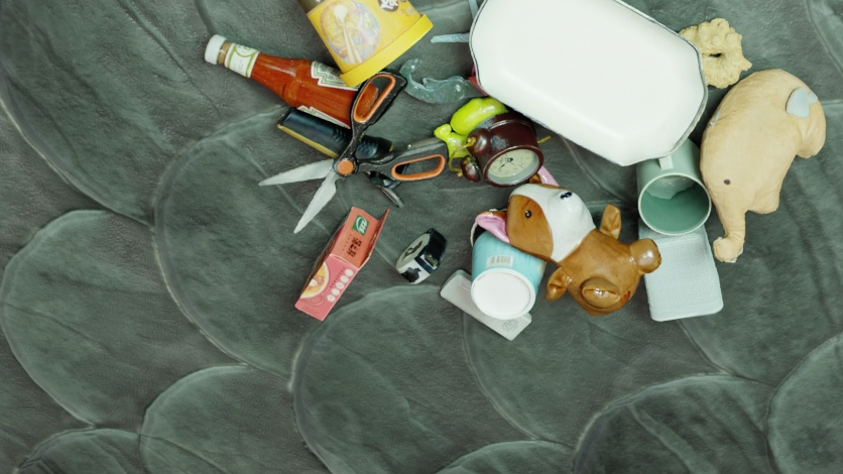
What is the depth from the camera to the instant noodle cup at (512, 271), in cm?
116.6
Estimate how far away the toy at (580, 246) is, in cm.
109.7
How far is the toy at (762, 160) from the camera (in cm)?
102.7
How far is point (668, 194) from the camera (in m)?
1.039
